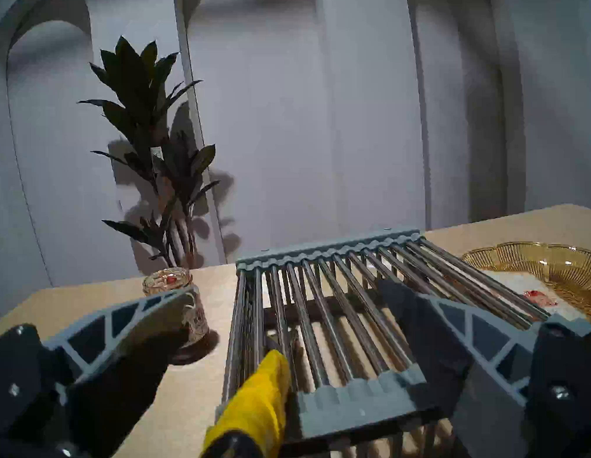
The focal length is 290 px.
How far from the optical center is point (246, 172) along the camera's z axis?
5.786ft

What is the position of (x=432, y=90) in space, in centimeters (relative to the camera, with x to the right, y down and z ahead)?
(90.3, -90.3, 174.2)

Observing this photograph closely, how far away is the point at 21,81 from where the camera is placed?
141.5cm

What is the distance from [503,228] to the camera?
500 mm

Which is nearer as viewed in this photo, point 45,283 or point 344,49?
point 344,49

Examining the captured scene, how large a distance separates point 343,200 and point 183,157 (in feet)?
3.068

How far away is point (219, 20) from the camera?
4.923 ft

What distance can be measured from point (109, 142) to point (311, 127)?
1.177 metres

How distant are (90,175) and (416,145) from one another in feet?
6.602

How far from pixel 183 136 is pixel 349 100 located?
3.041ft

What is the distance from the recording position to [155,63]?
3.944 feet

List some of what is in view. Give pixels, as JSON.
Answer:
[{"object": "knife", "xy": [256, 403]}]

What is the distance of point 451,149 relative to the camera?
6.109ft

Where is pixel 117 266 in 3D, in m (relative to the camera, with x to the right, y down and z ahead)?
(-1.184, 0.260, 1.804)

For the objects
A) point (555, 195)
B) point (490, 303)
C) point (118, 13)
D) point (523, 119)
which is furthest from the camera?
point (555, 195)

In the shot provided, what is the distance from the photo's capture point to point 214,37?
5.010ft

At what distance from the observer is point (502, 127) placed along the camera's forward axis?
1855 millimetres

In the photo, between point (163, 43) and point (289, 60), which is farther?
point (289, 60)
